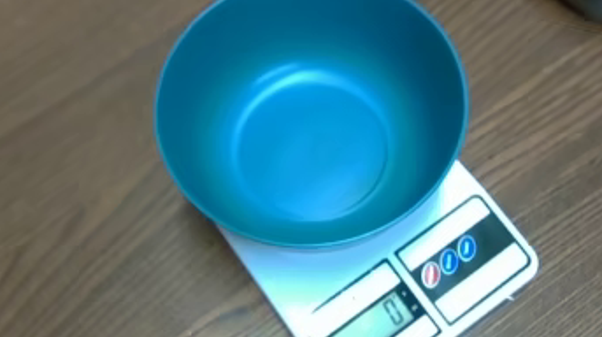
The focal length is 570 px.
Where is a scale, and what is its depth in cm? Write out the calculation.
Pixel: (376, 301)
Edge pixels: (286, 324), (483, 188)
Apparent size = sqrt((483 - 286)^2 + (324 - 188)^2) = 239 px
Actual size ≈ 15.2 cm
Depth = focal length * actual size / apparent size = 570 * 15.2 / 239 = 36.3 cm
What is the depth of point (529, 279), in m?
0.354
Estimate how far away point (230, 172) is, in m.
0.359
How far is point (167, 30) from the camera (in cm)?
45.3
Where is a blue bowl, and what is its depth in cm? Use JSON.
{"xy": [313, 92], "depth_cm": 38.2}
